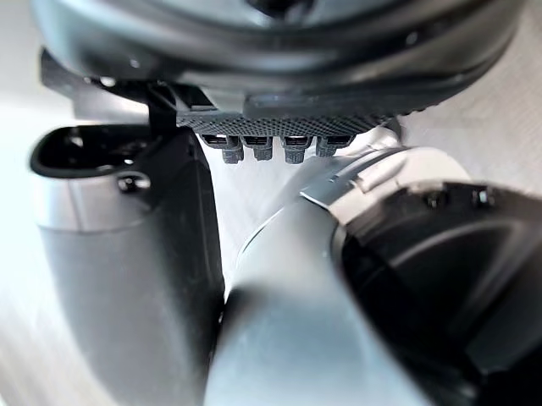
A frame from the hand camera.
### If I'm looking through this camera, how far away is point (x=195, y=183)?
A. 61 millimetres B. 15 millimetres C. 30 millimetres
A

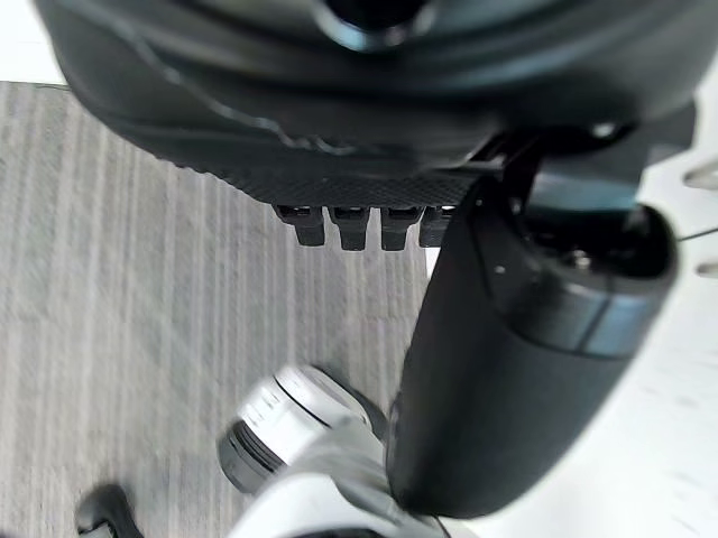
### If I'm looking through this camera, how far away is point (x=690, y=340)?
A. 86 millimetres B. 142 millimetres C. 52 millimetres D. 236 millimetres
D

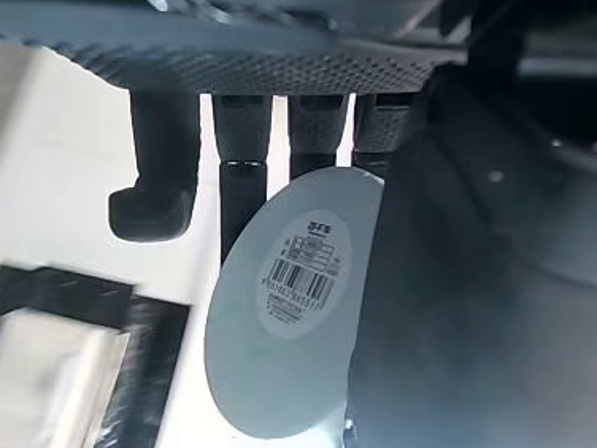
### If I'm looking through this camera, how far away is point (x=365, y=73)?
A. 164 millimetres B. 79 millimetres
B

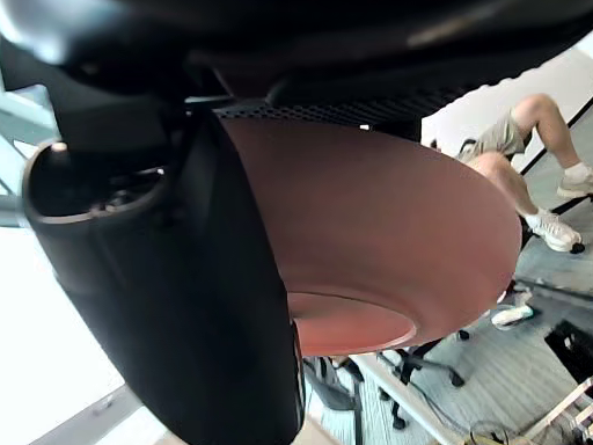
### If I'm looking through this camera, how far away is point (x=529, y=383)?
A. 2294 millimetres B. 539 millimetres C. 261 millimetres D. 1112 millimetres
D

